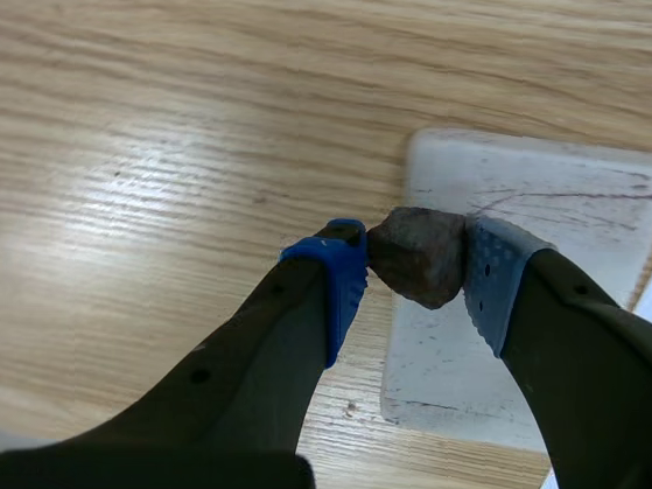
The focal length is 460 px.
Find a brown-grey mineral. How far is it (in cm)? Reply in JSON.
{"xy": [420, 255], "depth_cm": 12.4}
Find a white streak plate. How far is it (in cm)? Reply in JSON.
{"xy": [560, 222], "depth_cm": 10.9}
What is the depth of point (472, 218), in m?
0.128
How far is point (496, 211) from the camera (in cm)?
11.2
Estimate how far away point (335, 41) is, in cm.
10.9
